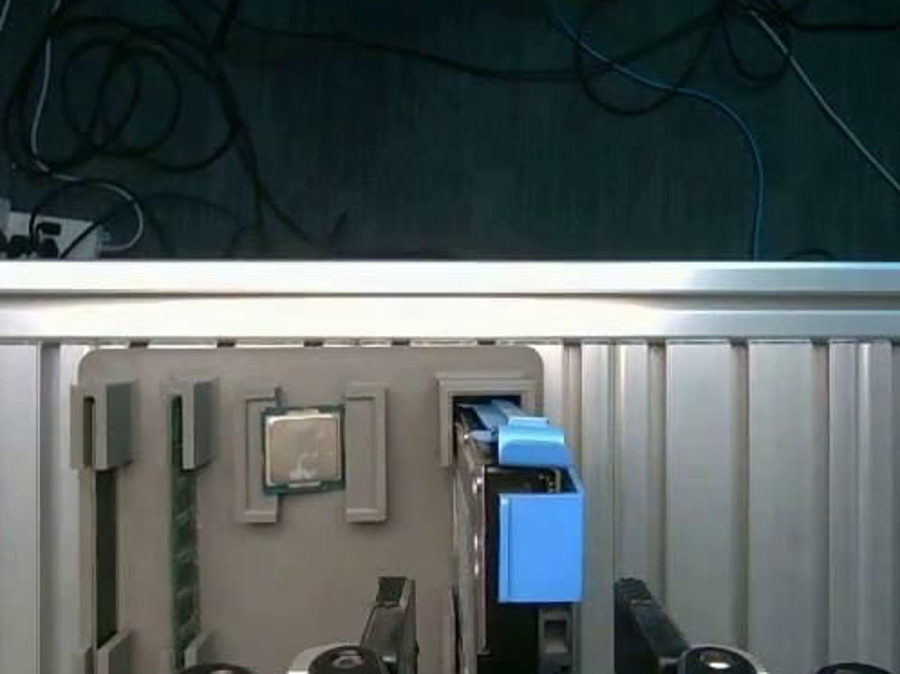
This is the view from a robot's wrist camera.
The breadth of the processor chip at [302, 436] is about 3.3cm.
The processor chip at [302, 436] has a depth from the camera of 31.1cm.
